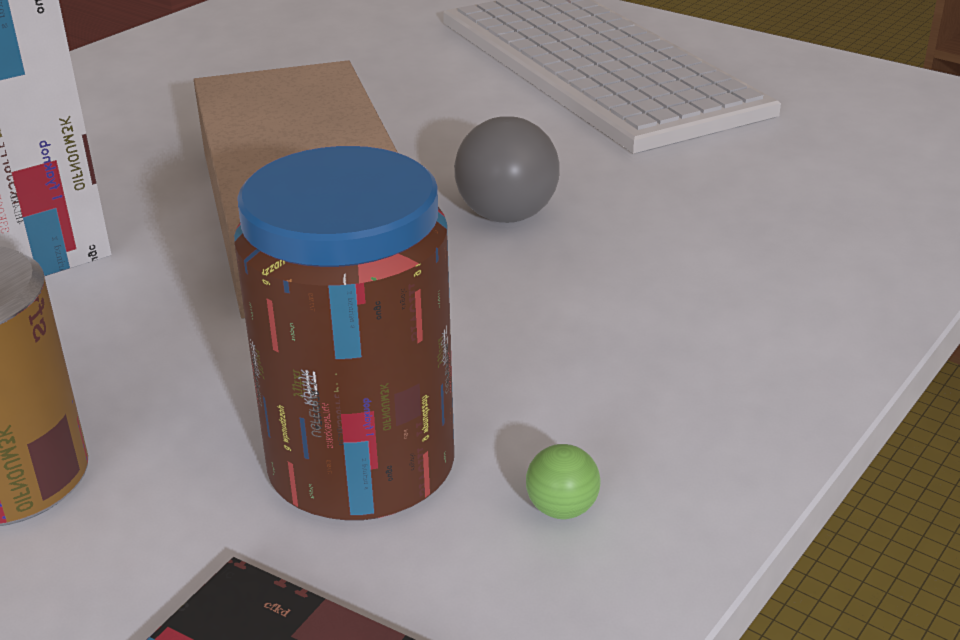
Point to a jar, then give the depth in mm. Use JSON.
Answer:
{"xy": [348, 328], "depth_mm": 492}

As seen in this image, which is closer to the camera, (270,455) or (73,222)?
(270,455)

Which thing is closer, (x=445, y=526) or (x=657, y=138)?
(x=445, y=526)

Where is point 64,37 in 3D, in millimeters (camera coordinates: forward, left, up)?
(679, 230, 157)

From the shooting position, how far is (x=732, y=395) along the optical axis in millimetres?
631

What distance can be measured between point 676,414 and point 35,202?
0.388 metres

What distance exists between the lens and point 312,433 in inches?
20.63

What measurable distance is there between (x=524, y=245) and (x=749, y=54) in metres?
0.369

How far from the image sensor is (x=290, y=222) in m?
0.482

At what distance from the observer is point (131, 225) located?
2.590ft

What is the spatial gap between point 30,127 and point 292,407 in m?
0.284

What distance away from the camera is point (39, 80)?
2.237ft

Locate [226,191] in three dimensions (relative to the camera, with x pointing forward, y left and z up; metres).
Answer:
(0.702, 0.145, 0.074)

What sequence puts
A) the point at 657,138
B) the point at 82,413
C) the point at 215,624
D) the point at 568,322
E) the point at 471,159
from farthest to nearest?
1. the point at 657,138
2. the point at 471,159
3. the point at 568,322
4. the point at 82,413
5. the point at 215,624

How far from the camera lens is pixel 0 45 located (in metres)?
0.661

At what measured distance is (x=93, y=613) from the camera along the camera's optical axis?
1.679 feet

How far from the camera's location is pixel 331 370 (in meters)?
0.503

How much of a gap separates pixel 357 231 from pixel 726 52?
0.634 m
